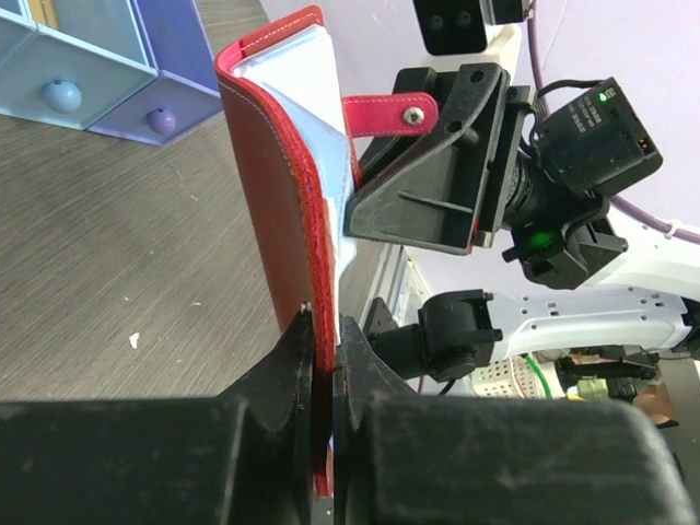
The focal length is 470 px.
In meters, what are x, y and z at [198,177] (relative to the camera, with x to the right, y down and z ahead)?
(-0.133, -0.074, 0.409)

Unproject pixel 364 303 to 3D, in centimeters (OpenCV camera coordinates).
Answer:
(1.9, 5.4, 62.9)

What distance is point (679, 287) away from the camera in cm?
42.9

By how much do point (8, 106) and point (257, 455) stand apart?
30.9 cm

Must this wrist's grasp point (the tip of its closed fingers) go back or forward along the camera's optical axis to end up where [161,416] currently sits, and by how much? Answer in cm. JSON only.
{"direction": "back", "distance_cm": 11.6}

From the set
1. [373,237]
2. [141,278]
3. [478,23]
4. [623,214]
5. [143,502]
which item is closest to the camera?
[143,502]

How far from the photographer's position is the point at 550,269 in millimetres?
356

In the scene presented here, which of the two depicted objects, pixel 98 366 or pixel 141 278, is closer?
pixel 98 366

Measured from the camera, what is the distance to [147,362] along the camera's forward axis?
297 mm

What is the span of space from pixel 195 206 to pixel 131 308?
121 millimetres

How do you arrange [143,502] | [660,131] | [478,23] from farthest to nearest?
[660,131]
[478,23]
[143,502]

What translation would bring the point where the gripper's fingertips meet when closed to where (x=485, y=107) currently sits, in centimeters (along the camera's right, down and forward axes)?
(8.0, -10.0, 10.1)

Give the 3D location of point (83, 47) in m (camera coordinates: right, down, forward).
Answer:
(-0.137, -0.111, 0.235)

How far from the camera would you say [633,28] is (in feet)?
2.025

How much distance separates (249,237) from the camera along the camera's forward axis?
447 millimetres

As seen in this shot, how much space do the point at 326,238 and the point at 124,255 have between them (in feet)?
0.847

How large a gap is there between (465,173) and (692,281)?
0.301m

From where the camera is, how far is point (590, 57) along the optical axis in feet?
2.104

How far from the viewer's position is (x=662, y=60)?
0.629 m

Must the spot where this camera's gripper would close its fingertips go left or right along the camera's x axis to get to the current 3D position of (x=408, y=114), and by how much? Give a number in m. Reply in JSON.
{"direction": "right", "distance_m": 0.036}

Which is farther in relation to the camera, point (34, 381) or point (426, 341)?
point (426, 341)

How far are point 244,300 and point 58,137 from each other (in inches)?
7.33

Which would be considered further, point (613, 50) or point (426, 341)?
point (613, 50)

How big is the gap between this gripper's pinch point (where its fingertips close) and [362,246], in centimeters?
54.6

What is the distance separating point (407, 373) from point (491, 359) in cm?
9.3

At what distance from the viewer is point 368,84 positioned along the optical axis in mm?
702

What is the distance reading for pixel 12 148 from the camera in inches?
10.40
